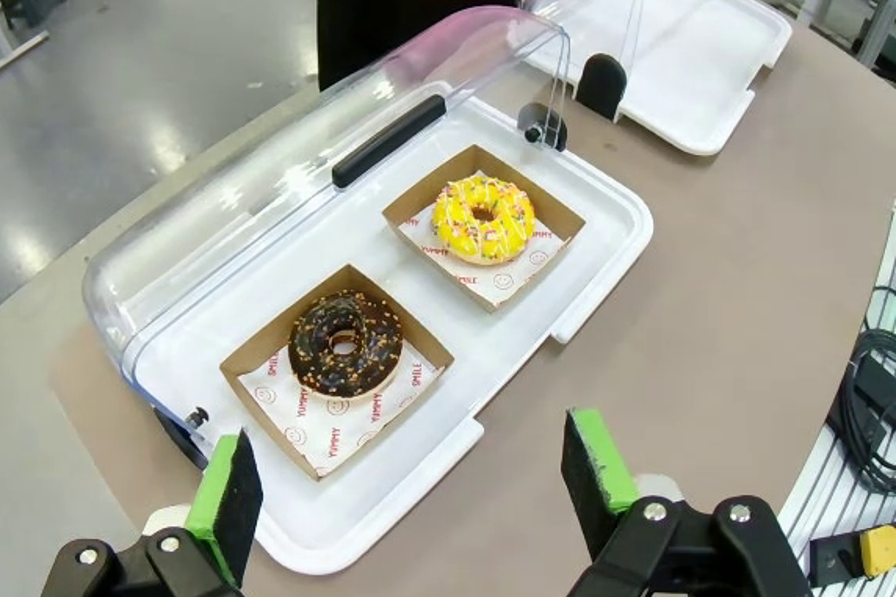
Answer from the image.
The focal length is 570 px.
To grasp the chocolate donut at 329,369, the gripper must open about 9.0 cm.
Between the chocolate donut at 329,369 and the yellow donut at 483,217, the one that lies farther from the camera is the yellow donut.
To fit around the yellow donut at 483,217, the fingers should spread 9.3 cm.
